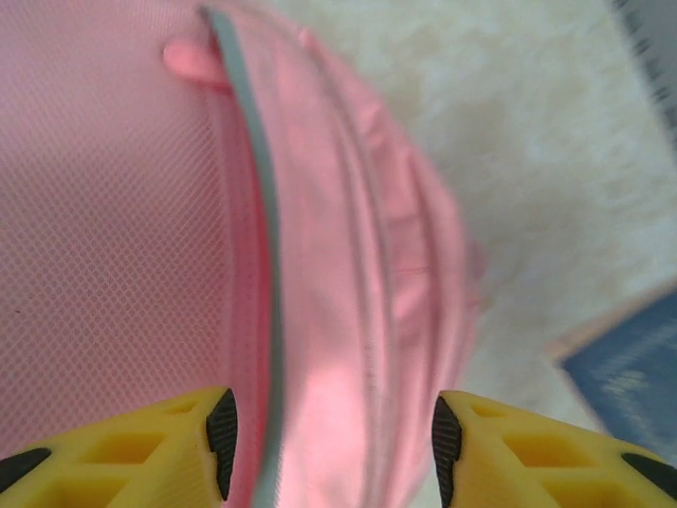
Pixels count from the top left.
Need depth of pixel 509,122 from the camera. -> 33.1 cm
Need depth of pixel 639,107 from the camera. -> 40.0 cm
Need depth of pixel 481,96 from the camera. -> 32.5 cm
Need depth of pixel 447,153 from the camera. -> 30.2 cm
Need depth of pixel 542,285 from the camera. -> 31.3 cm
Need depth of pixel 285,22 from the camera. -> 27.2 cm
